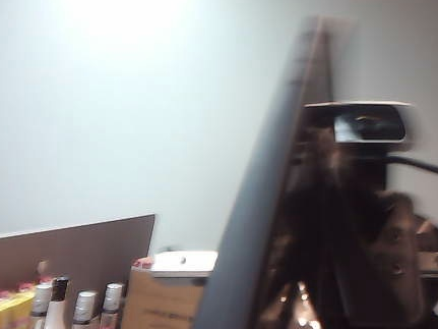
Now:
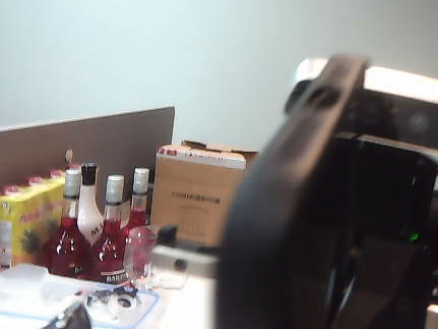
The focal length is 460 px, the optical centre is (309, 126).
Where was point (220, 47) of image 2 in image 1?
[205, 155]
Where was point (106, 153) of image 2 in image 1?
[80, 265]
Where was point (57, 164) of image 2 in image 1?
[27, 277]
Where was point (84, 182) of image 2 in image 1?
[54, 298]
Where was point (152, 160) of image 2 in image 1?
[127, 274]
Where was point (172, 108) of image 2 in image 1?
[152, 216]
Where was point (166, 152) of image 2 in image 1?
[141, 265]
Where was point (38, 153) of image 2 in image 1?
[9, 265]
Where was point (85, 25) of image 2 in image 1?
[74, 133]
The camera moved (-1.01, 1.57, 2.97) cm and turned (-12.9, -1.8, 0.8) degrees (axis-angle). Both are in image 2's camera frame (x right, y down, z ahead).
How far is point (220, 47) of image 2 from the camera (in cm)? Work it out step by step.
Same point in image 1: (205, 155)
Lens distortion: small
Without the rotation = (205, 155) rotated by (12.9, 1.8, -0.8) degrees = (219, 52)
Shift in y = 52 − 47 = 5 px, too small to triangulate
Depth ≈ 201.6 cm
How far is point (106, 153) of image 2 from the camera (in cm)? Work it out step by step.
Same point in image 1: (80, 265)
Lens distortion: small
Without the rotation = (80, 265) rotated by (12.9, 1.8, -0.8) degrees = (108, 159)
Shift in y = 159 − 153 = 6 px, too small to triangulate
Depth ≈ 136.1 cm
